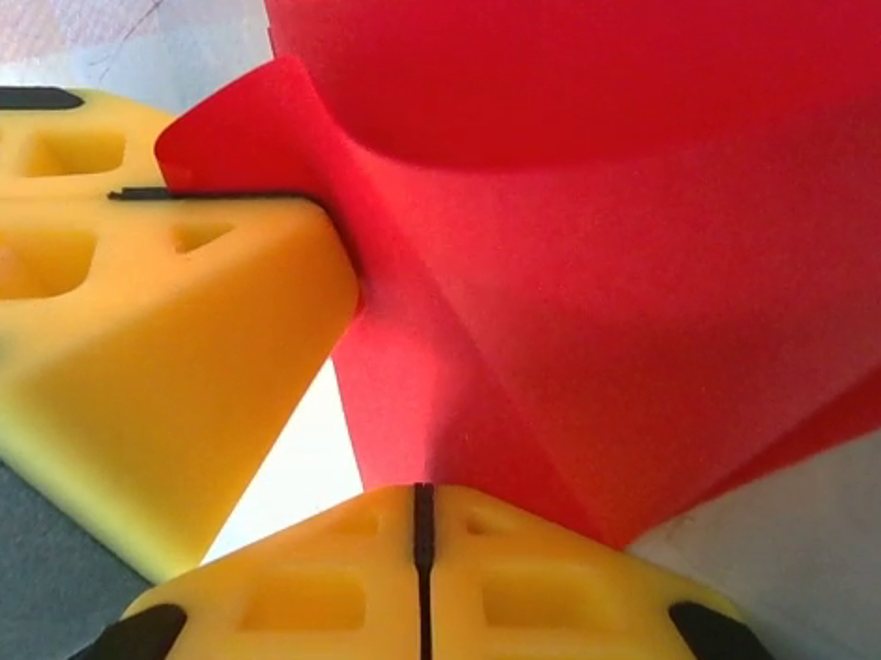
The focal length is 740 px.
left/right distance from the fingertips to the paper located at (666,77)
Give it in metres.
0.015 metres to the right, approximately.

